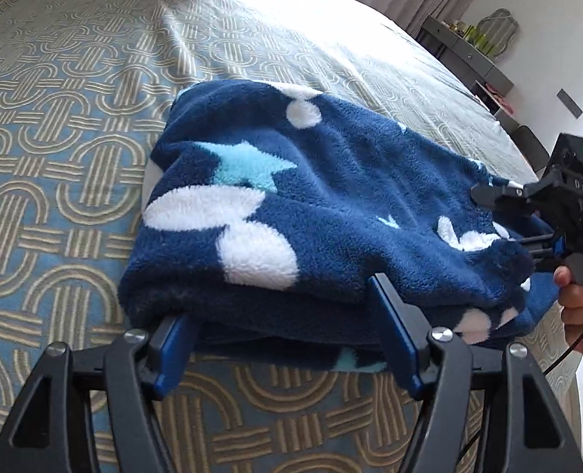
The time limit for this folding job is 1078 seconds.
Prompt: Say the depth of point (176, 263). Reply in plain English.
Response: The camera is 9.4 centimetres from point (176, 263).

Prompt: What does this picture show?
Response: A folded navy fleece item with white spots and light blue stars lies on a patterned cloth surface, with black gripper jaws in the foreground and another gripper at the right.

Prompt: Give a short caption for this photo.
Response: Grippers folding navy star-patterned fleece

Prompt: Which one's further back, point (109, 47) or the point at pixel (297, 210)? Reply in plain English.
Response: Looks like point (109, 47).

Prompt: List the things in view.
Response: Navy fleece fabric, patterned cover, black grippers, part of a hand, dark furniture

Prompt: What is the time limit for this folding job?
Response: The time limit is 1078 seconds.

